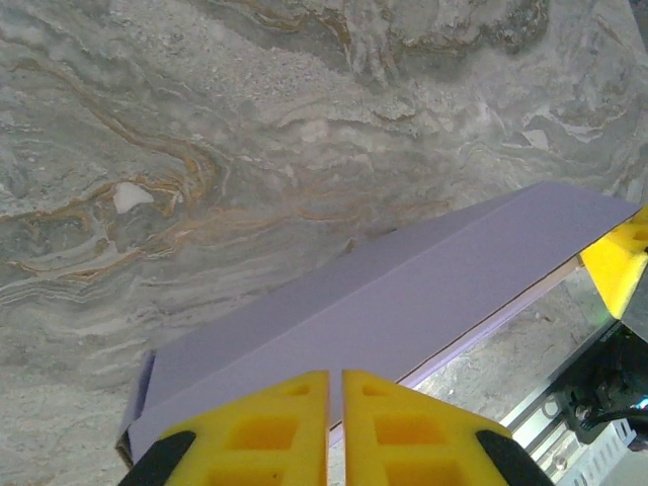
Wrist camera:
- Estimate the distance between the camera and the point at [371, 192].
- 30.9 centimetres from the camera.
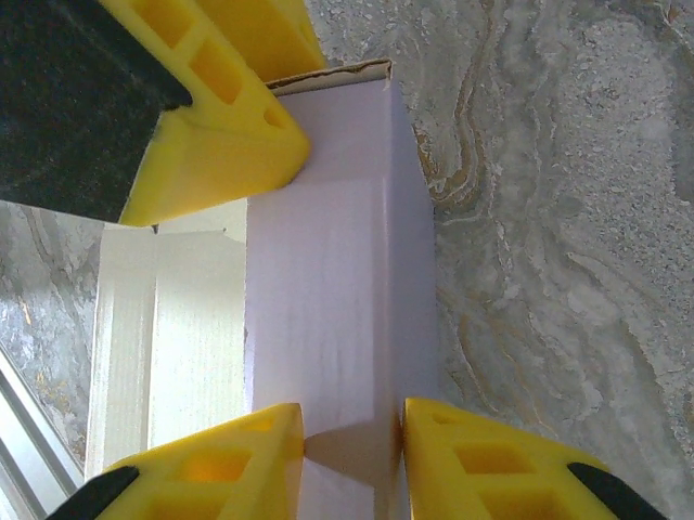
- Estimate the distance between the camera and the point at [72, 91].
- 6.2 centimetres from the camera.
